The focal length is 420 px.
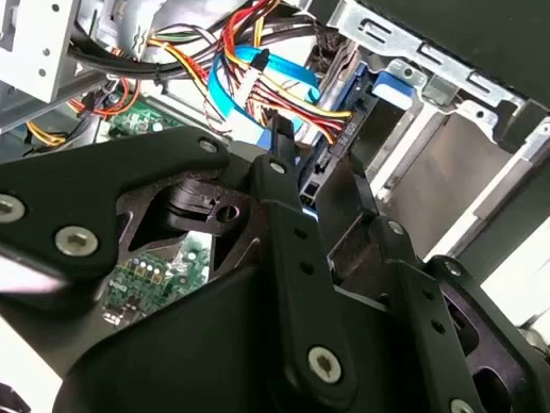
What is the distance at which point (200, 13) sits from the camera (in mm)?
314

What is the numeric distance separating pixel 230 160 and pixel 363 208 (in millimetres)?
43

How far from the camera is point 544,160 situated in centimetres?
16.4

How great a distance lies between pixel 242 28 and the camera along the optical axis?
0.646 ft

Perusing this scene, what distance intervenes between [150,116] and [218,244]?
0.263 meters

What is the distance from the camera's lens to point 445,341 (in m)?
0.084

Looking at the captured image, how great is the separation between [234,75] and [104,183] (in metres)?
0.112

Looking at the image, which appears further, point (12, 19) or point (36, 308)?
point (12, 19)

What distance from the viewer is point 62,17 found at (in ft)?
0.566

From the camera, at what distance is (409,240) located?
0.125 meters

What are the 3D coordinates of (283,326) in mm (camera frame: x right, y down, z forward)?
(1, 20, 70)

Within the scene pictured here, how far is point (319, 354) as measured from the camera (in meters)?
0.067

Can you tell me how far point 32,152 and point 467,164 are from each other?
34.3 centimetres

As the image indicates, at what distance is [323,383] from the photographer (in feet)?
0.205

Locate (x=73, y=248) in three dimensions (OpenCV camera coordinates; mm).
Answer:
(-31, 7, 67)

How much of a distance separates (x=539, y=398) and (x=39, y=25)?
0.695 feet

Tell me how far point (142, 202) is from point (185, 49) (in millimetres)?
262

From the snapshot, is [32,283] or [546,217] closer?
[32,283]

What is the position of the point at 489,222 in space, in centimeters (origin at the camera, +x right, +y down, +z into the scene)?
(9.3, 0.7, 18.0)

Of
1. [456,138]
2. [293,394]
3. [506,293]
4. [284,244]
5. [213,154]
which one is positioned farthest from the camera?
[506,293]

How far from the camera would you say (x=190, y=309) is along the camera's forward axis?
7.3 cm

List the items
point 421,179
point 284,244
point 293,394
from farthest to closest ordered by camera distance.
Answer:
point 421,179
point 284,244
point 293,394

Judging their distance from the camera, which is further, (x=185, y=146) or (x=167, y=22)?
(x=167, y=22)
